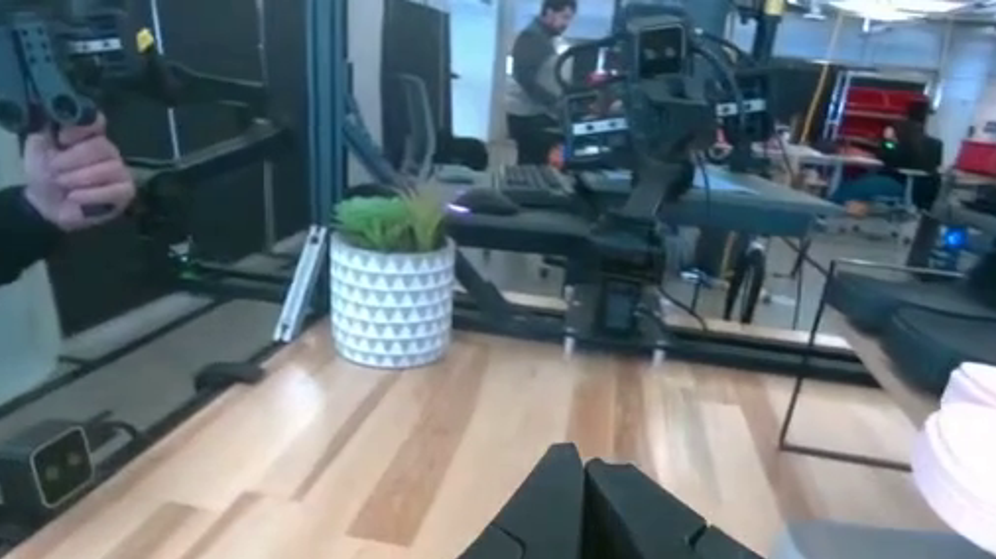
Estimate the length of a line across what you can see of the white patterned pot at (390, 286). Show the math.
Actual size ≈ 12.5 cm
Edges: (332, 300), (452, 306)
Size in the image = √((452 − 332)² + (306 − 300)²) = 120 px
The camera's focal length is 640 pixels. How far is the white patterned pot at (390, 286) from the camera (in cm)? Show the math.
Distance from the camera = focal length × actual size ÷ size in the image = 640 × 12.5 ÷ 120 = 66.7 cm
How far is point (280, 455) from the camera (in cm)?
50.9
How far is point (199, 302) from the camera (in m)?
0.83
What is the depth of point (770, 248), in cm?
147.8
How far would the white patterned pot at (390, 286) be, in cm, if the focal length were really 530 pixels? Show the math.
Distance from the camera = focal length × actual size ÷ size in the image = 530 × 12.5 ÷ 120 = 55.2 cm
